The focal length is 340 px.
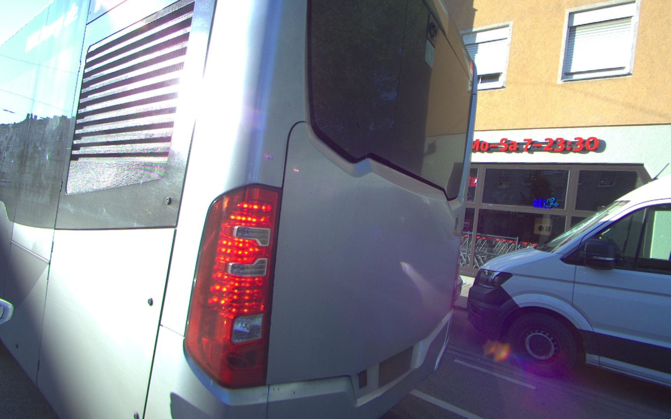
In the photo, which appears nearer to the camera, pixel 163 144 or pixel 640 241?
pixel 163 144

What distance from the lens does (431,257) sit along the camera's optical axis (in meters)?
2.22

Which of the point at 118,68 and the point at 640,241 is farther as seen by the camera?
the point at 640,241

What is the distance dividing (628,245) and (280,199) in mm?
4095

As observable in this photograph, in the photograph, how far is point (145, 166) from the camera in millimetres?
1590

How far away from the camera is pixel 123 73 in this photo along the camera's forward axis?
1.81 m

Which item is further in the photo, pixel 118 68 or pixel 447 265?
pixel 447 265

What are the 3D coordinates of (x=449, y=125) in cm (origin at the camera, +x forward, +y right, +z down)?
(236, 77, -62)

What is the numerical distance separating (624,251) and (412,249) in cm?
318

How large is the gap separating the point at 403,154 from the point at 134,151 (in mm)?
1286

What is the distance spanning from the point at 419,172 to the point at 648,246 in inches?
124

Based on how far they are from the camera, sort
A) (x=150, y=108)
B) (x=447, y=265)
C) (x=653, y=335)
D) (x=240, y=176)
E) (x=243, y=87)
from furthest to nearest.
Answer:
(x=653, y=335) > (x=447, y=265) > (x=150, y=108) > (x=243, y=87) > (x=240, y=176)

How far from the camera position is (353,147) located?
139cm

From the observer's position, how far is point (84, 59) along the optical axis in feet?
6.47

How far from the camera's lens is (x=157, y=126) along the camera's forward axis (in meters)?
1.45

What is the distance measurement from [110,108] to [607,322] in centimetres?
480

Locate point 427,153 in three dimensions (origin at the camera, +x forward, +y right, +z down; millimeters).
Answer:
(2040, 537, -371)

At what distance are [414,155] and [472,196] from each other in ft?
4.12

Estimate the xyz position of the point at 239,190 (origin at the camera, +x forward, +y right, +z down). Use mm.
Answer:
(1165, -330, -92)

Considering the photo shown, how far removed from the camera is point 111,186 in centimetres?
156

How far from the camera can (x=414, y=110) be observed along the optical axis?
1883mm

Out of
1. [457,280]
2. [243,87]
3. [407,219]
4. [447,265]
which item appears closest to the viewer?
[243,87]

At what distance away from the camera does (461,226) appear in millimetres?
2764
